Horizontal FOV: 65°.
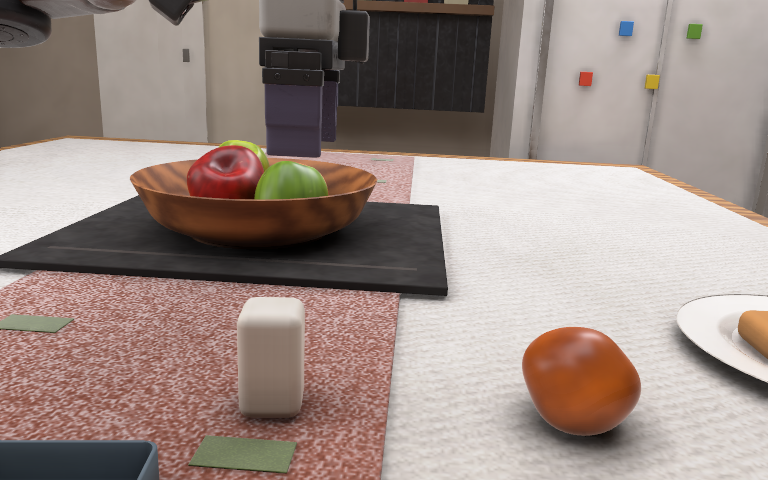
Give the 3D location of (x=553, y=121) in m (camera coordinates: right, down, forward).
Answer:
(0.642, -0.449, 2.292)

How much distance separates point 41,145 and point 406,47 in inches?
62.89

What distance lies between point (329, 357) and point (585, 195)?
1087 mm

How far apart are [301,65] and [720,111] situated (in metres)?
2.274

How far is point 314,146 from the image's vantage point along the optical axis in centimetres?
43.2

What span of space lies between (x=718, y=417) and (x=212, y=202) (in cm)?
61.1

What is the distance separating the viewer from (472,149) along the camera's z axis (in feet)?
10.595

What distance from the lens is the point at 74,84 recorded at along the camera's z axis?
327.0 centimetres

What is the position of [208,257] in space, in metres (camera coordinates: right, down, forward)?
(-0.243, 0.024, 0.839)

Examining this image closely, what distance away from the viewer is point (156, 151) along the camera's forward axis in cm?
190.4

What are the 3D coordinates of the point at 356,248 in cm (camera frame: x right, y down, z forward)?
(-4.1, 1.3, 91.3)

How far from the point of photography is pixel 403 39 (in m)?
2.797

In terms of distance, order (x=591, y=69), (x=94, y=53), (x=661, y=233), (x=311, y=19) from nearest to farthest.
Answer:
(x=311, y=19) < (x=661, y=233) < (x=591, y=69) < (x=94, y=53)

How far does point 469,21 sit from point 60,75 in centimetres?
219.4

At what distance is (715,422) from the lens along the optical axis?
1.700ft

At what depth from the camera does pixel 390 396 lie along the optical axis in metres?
0.536

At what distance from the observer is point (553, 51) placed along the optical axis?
7.300 ft

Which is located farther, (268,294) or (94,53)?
(94,53)

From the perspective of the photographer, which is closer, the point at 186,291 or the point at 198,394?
the point at 198,394

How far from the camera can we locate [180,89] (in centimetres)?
289.4

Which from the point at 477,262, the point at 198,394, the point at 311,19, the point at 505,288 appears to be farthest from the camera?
the point at 477,262

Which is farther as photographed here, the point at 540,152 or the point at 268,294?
the point at 540,152

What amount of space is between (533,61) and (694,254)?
4.572 feet
